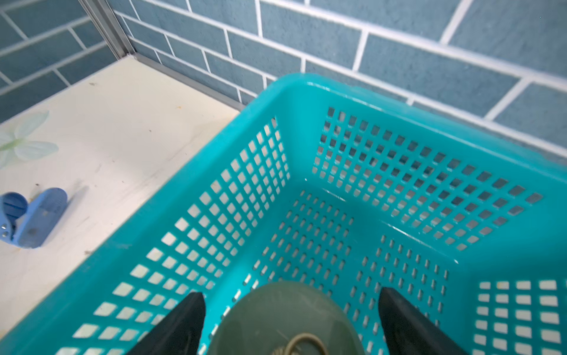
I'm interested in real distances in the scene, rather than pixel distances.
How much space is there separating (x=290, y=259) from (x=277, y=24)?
252 millimetres

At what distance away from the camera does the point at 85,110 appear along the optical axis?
1.074 feet

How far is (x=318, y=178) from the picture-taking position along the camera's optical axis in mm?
240

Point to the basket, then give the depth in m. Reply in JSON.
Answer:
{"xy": [306, 89], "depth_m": 0.179}

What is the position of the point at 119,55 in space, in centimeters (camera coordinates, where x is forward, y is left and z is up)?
(40.9, 34.1, 24.4)

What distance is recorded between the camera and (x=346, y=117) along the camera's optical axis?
0.178 m

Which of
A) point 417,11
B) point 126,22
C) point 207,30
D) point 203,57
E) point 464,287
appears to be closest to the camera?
point 417,11

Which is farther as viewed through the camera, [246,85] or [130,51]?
[130,51]

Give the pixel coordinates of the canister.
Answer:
(276, 319)

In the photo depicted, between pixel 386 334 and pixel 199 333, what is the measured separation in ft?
0.275

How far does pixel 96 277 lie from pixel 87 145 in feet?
0.951

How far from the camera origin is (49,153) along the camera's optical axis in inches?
11.05

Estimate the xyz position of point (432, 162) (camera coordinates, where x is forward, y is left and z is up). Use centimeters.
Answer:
(16.8, -12.5, 1.6)

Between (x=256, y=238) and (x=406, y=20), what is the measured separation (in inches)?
9.37

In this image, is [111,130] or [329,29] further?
[111,130]

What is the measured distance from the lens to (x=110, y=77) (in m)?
0.372

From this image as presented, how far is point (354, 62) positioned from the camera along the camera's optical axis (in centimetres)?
22.0

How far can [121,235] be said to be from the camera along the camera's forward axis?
0.107m

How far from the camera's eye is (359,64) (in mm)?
220
